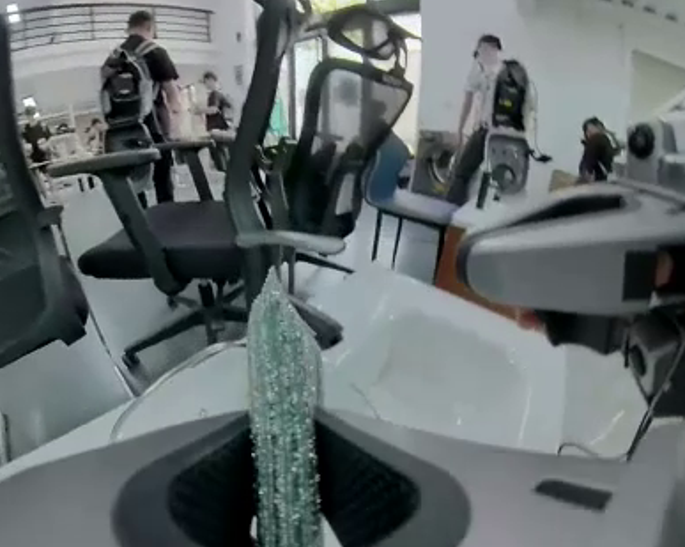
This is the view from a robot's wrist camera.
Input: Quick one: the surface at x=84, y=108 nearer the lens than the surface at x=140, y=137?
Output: No
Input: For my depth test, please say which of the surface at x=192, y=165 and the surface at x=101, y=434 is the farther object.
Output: The surface at x=192, y=165 is more distant.
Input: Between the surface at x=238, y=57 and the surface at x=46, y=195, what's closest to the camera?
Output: That would be the surface at x=46, y=195.
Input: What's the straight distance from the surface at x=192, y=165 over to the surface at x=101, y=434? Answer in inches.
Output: About 38.7 inches, straight-line.
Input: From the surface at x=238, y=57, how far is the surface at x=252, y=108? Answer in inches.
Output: They're about 219.3 inches apart.
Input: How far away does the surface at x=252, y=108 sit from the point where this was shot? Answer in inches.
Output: Depth: 18.0 inches.
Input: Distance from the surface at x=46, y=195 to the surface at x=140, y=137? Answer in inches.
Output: 43.5 inches or so.
